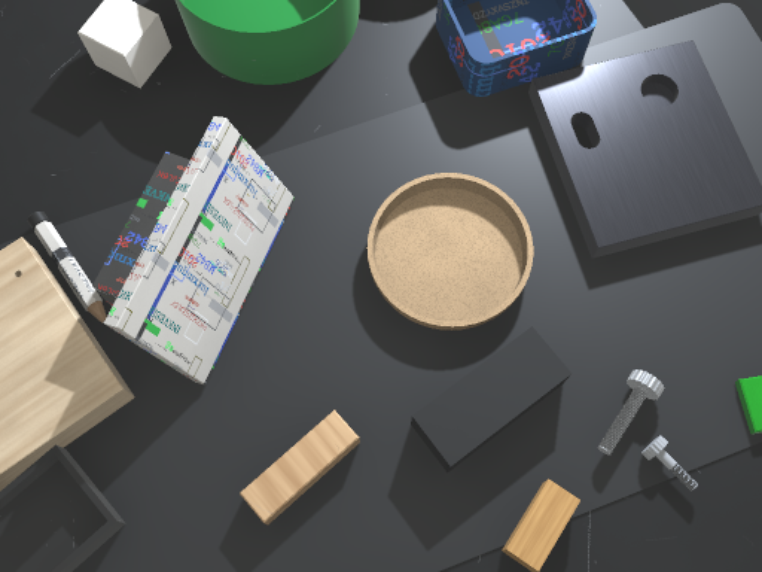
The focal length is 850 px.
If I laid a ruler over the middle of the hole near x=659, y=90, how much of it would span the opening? approximately 2.3 centimeters
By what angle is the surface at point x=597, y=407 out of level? approximately 0 degrees
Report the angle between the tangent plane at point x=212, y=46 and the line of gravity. approximately 2 degrees
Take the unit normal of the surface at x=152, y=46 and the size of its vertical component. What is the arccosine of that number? approximately 90 degrees
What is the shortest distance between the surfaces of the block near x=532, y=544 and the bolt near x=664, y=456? approximately 4.6 centimeters
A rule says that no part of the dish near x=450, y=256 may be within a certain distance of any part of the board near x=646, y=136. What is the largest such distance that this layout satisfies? approximately 3.4 centimeters
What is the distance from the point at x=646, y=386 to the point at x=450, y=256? approximately 13.2 centimeters
